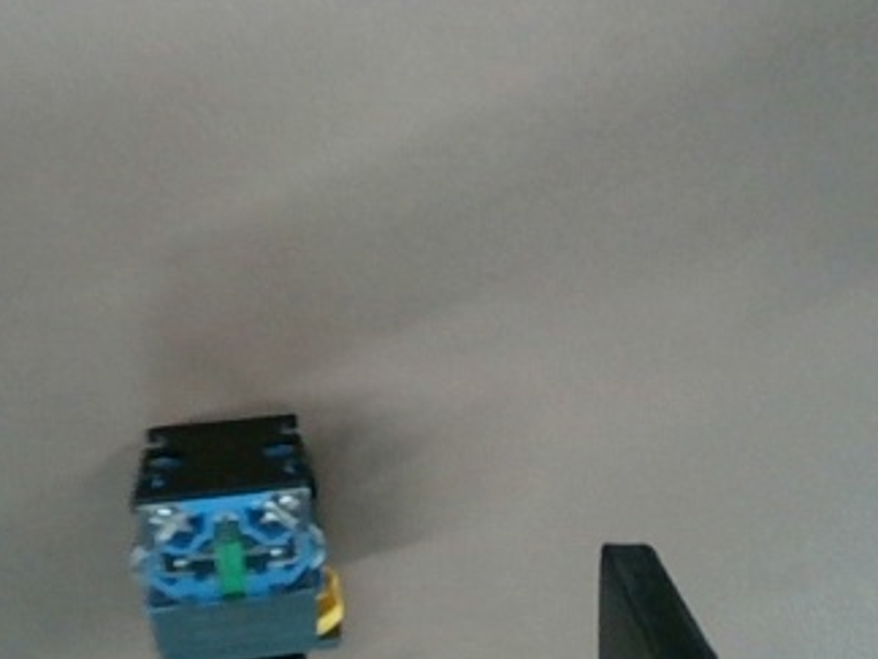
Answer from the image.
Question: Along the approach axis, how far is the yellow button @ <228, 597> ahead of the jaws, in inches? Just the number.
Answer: 1.5

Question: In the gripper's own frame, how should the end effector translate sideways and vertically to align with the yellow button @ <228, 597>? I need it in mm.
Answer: 16 to the left, 24 down

